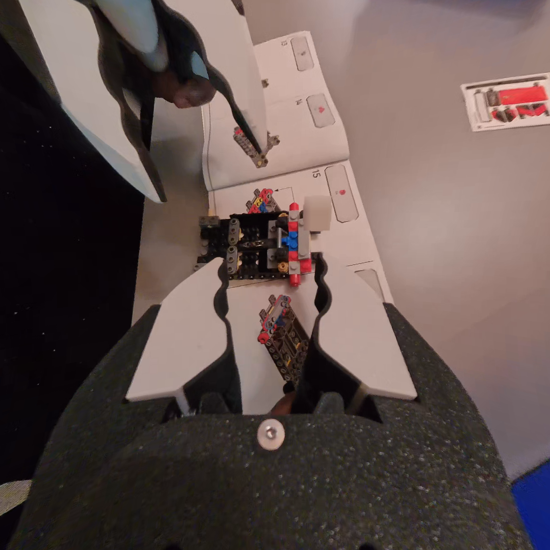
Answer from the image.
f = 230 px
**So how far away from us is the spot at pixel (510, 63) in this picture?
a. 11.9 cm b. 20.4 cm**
b

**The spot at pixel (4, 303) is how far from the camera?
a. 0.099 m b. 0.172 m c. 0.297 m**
b

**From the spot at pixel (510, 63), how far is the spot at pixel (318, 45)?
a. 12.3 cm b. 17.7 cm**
b

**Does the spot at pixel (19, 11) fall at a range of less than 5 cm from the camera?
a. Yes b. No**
b

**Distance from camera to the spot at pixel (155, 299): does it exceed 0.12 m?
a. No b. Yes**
b

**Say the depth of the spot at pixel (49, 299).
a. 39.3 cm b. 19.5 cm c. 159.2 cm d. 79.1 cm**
b

